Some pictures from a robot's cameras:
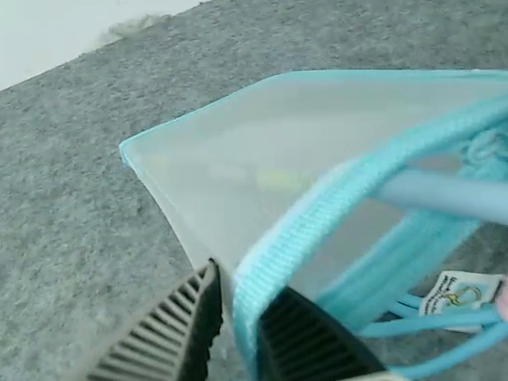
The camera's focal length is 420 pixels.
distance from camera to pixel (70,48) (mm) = 407
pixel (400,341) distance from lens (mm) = 179
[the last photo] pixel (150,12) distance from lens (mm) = 414
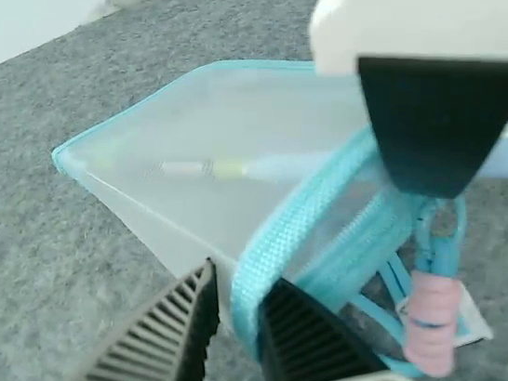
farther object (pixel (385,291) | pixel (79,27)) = pixel (79,27)
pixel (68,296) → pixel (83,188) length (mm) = 75
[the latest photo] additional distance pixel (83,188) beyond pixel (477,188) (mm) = 65
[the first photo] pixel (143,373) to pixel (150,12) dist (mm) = 399
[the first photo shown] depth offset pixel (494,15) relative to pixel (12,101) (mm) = -78
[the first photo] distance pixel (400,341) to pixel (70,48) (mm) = 385
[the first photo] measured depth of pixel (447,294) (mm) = 187
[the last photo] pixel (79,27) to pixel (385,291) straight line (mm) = 366
